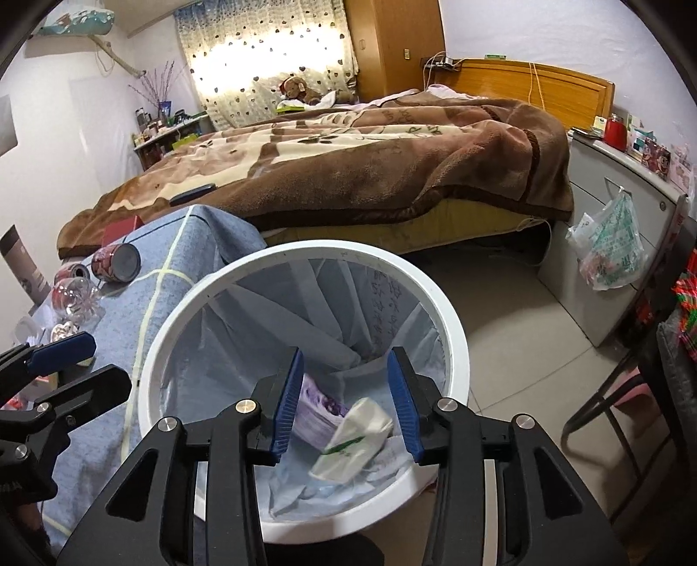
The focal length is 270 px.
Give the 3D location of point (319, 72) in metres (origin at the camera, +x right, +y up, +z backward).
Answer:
(-0.201, 2.015, -1.888)

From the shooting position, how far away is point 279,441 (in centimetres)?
7.0

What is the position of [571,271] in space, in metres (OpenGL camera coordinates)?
(0.725, 0.058, -0.613)

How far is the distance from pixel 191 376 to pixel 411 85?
2.108 m

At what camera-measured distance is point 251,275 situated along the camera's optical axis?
25.0 centimetres

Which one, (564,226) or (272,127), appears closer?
(564,226)

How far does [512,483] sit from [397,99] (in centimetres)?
189.0

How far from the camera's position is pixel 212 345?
8.99 inches

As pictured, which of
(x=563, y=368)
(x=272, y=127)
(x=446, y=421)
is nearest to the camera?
(x=446, y=421)

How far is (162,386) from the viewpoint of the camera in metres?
0.167

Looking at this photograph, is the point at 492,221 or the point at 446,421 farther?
the point at 492,221

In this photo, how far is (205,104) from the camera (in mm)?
1789

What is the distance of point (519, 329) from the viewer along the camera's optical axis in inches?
27.07

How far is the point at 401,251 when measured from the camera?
63.5 centimetres

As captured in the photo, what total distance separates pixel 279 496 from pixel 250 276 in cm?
20.8

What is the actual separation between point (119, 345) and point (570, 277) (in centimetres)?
104.7

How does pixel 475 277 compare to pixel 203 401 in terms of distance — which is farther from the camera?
pixel 475 277

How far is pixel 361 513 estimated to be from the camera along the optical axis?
90 mm

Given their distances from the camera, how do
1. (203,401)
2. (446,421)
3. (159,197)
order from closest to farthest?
(446,421)
(203,401)
(159,197)

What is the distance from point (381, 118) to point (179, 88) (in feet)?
7.365

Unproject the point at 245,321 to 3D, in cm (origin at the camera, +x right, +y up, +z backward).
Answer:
(-9.9, -3.3, -26.2)

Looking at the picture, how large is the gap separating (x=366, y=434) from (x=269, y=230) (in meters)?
0.467

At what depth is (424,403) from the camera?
0.256 ft
